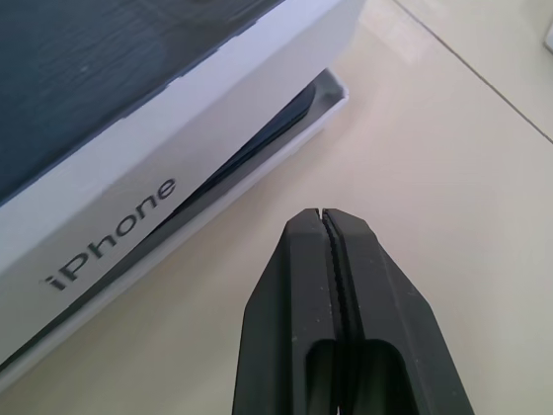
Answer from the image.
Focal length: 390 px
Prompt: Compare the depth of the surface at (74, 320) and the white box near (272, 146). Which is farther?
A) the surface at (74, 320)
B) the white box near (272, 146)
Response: B

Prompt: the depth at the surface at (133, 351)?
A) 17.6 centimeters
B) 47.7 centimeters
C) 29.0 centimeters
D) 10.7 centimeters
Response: D

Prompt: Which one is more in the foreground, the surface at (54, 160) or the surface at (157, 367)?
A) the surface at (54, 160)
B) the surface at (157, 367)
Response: A

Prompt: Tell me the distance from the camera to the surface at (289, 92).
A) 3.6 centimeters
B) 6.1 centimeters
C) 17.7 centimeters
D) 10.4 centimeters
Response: D

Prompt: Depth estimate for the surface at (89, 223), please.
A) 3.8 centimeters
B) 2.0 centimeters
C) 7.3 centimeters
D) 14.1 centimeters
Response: C

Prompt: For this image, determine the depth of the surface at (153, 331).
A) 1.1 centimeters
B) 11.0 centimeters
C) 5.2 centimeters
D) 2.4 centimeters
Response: B

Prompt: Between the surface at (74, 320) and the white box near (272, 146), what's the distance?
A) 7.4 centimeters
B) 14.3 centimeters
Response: A

